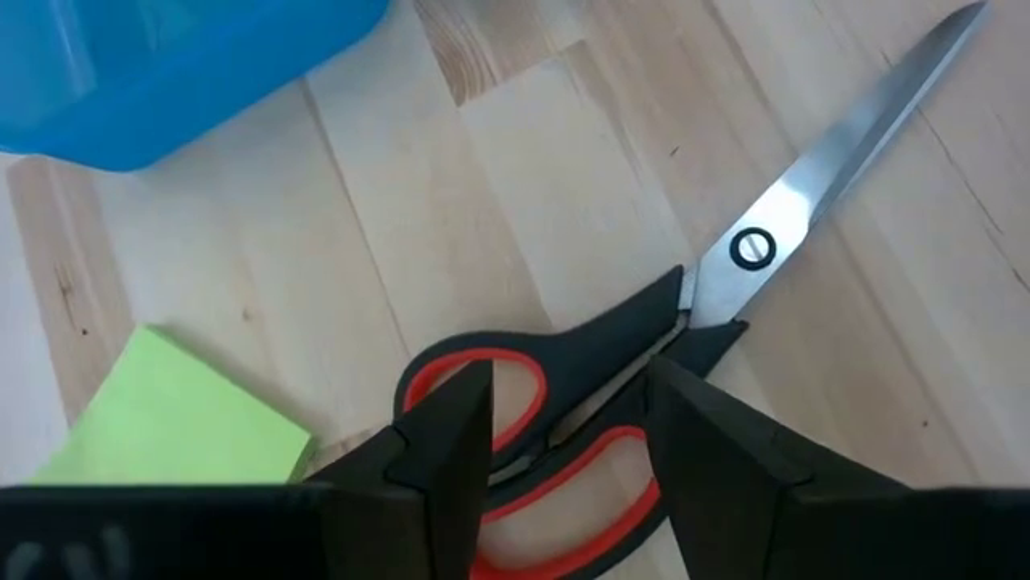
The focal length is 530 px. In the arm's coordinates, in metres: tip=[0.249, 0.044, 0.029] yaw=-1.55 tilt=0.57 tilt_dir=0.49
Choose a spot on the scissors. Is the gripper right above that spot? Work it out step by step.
Scissors: pixel (696, 298)
Spot straight below the gripper: (592, 379)
Gap right in the image ≈ 0.026 m
Gap up in the image ≈ 0.020 m
Image right, in the arm's axes = (cos(yaw), sin(yaw)) = (cos(-1.55), sin(-1.55)) = (0.021, -1.000)
Image up, in the arm's axes = (-sin(yaw), cos(yaw)) = (1.000, 0.021)
Move = gap right × image right + gap up × image up = 0.026 × (0.021, -1.000) + 0.020 × (1.000, 0.021) = (0.021, -0.026) m
Goal = tip + move = (0.249, 0.044) + (0.021, -0.026) = (0.270, 0.018) m
Distance to move = √(0.021² + (-0.026)²) = 0.033 m
Lined up (within 0.02 m)? 0.033 ≥ 0.02, so no
